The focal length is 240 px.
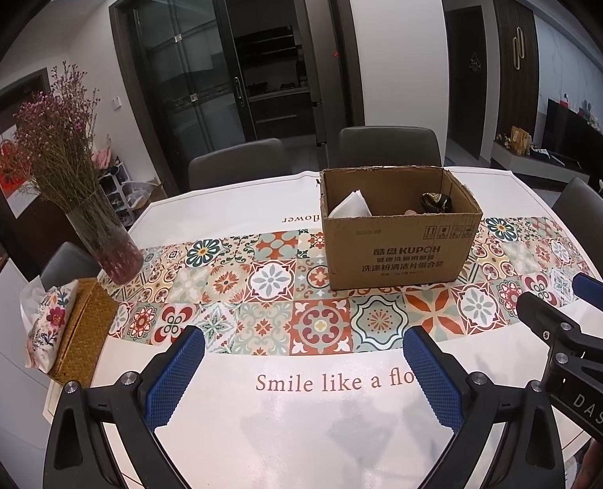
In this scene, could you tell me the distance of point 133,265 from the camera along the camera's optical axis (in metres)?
0.52

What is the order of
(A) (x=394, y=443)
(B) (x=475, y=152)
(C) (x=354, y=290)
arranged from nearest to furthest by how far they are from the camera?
(A) (x=394, y=443) → (C) (x=354, y=290) → (B) (x=475, y=152)

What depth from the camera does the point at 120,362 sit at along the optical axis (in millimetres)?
332

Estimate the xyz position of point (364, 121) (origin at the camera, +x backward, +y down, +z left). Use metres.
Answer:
(-1.344, -0.775, -0.390)

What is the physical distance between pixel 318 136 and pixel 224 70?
0.84m

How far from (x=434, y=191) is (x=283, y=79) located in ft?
11.56

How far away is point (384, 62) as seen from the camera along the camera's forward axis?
1061 mm

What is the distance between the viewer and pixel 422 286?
37.1 centimetres

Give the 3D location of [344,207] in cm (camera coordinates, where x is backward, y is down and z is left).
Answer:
(-35.6, -5.6, -6.5)

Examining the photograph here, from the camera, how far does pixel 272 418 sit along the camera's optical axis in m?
0.26

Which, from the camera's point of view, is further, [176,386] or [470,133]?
[470,133]

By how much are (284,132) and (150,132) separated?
2197mm

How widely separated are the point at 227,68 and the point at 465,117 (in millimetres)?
2984

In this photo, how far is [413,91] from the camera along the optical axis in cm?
116.0

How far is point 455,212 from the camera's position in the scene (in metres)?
0.35

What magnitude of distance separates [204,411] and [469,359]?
394 mm

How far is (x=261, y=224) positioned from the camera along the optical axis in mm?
578

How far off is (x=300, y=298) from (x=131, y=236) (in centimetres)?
65.2

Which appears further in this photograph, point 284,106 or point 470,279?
point 284,106

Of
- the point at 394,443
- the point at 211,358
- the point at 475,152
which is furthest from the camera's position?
the point at 475,152

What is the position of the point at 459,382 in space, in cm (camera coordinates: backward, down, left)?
(-6.0, 4.7, -5.5)

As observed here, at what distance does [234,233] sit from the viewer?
22.37 inches

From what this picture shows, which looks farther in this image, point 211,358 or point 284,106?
point 284,106
